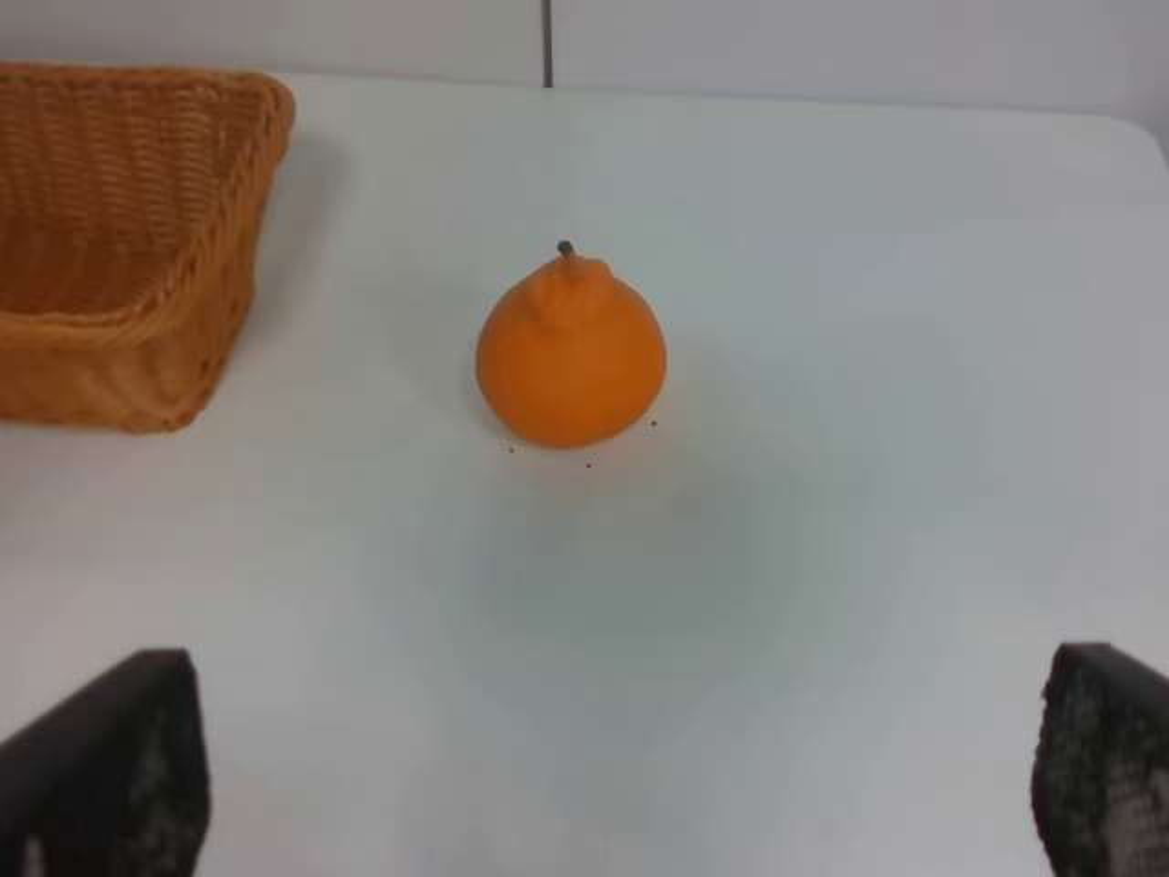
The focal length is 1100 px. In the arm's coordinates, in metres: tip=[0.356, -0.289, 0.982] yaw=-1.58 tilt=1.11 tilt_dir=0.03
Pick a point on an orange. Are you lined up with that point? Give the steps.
Orange: pixel (570, 353)
Going straight down, the gripper lands: below the image
Gap right in the image: about -0.026 m
Gap up in the image: about 0.272 m
Image right, in the arm's axes = (cos(yaw), sin(yaw)) = (cos(-1.58), sin(-1.58)) = (-0.009, -1.000)
Image up, in the arm's axes = (-sin(yaw), cos(yaw)) = (1.000, -0.009)
Move = gap right * image right + gap up * image up = -0.026 * (-0.009, -1.000) + 0.272 * (1.000, -0.009) = (0.272, 0.024) m
Target = tip + move = (0.356, -0.289) + (0.272, 0.024) = (0.628, -0.265) m
Length of the move = sqrt(0.272^2 + 0.024^2) = 0.273 m
Lined up (within 0.02 m)? 0.273 >= 0.02, so no
